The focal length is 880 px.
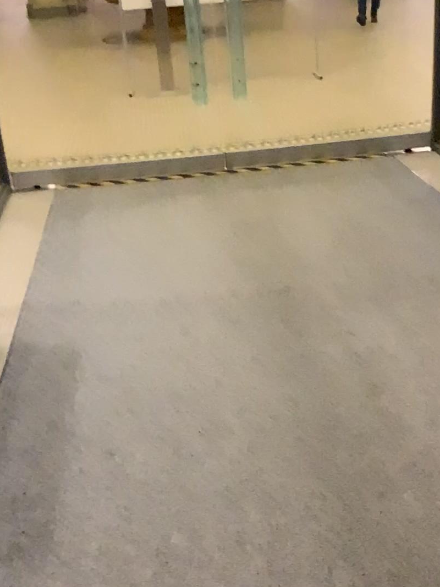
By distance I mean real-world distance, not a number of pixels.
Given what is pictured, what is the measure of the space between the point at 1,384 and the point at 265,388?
2.99ft

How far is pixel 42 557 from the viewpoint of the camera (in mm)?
2120

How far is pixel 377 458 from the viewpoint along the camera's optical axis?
2.40 metres

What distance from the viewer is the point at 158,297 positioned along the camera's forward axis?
3.66 m

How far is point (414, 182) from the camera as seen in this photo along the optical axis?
4.91 m

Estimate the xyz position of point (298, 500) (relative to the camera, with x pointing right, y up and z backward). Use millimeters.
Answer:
(205, -538, -2255)

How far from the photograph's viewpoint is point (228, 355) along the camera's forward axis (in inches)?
122

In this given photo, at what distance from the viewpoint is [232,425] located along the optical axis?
8.64 ft

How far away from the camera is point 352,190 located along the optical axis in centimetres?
484

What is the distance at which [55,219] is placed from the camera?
4.79 m

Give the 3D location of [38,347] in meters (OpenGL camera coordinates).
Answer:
(-0.67, -0.20, -3.28)

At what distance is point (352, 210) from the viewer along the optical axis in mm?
4522

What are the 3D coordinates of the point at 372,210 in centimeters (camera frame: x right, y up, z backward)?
(78, 42, -450)
